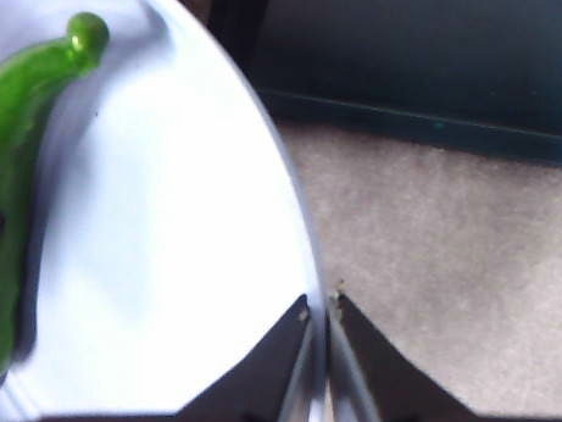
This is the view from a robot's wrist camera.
Measured from the camera, the spot at pixel (x=419, y=111) sits behind the blue plate seen at (x=167, y=242) by 5.3 cm.
Of the two, the black tray seen at (x=471, y=21) and the spot at pixel (x=228, y=400), the farther is the black tray seen at (x=471, y=21).
From where the picture was taken, the spot at pixel (x=178, y=220) is about 16.9 cm away.
